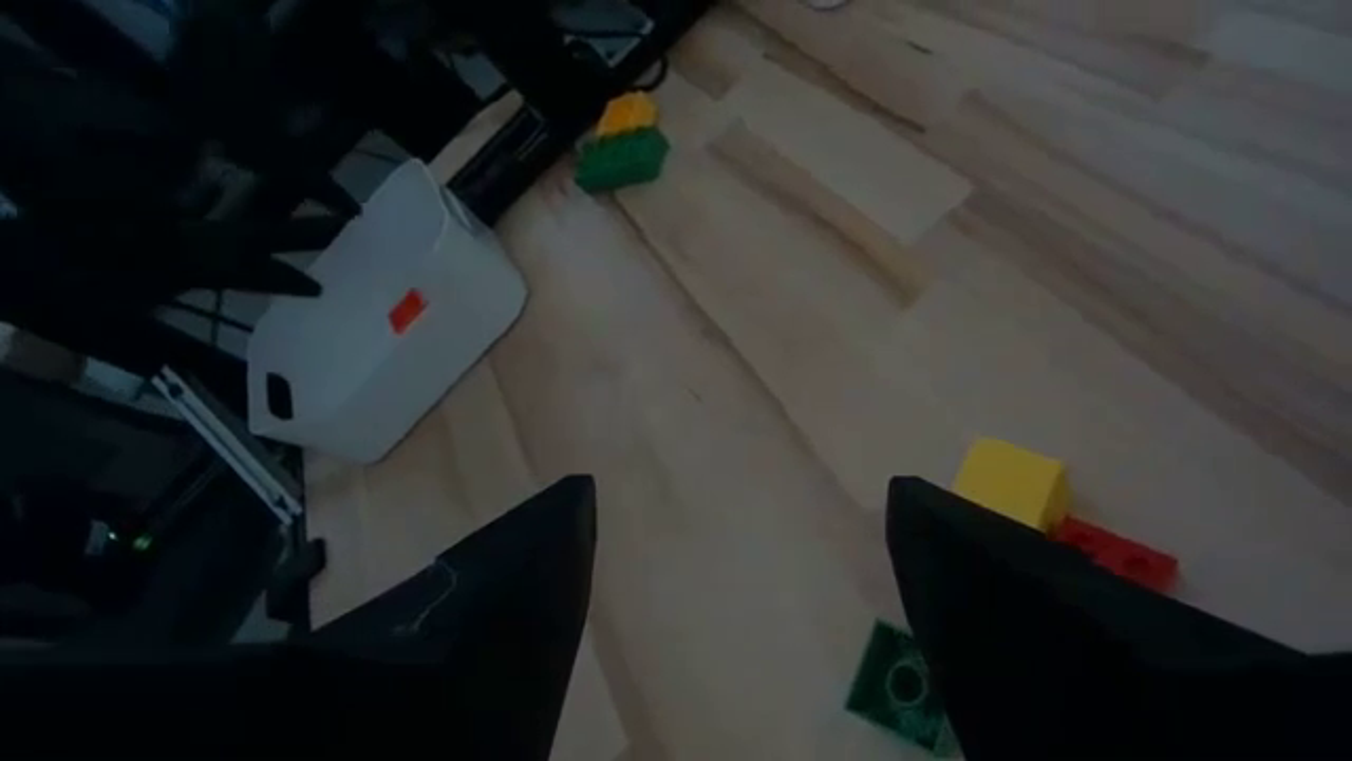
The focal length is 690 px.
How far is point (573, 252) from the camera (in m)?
0.48
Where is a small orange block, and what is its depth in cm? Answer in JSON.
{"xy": [630, 113], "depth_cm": 47.6}
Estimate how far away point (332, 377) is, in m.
0.53
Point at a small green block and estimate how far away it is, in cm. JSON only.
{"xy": [622, 159], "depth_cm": 46.0}
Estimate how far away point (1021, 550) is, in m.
0.08
